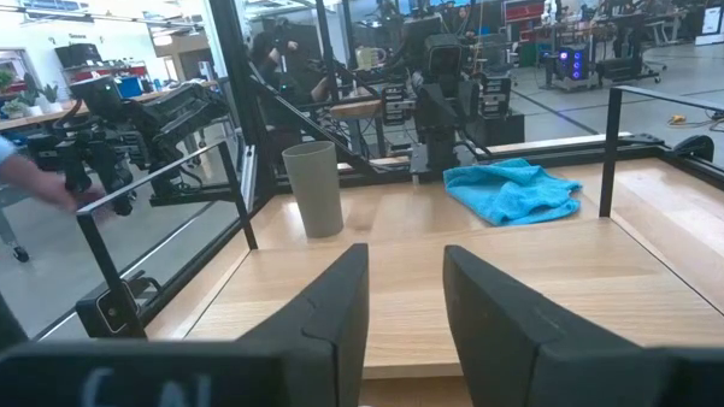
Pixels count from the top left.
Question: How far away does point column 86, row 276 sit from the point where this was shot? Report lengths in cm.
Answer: 237.4 centimetres

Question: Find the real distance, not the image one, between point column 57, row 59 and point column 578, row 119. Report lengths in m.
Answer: 4.607 metres

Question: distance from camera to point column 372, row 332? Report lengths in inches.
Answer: 11.8 inches

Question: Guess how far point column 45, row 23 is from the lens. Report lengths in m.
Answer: 3.446 metres

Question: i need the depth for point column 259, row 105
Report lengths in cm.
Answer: 75.3 centimetres

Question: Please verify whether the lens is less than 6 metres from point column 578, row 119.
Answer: yes

